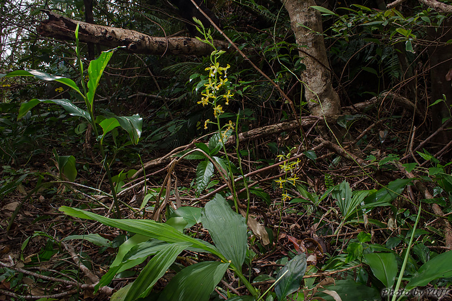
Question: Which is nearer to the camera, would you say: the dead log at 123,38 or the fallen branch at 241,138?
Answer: fallen branch

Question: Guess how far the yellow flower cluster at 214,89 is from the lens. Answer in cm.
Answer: 81.3

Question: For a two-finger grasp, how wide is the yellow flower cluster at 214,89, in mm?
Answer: 81

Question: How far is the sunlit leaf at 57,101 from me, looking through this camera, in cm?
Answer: 86.0

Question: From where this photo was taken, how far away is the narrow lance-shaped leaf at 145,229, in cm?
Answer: 62.0

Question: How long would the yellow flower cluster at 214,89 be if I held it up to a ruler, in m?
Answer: 0.179

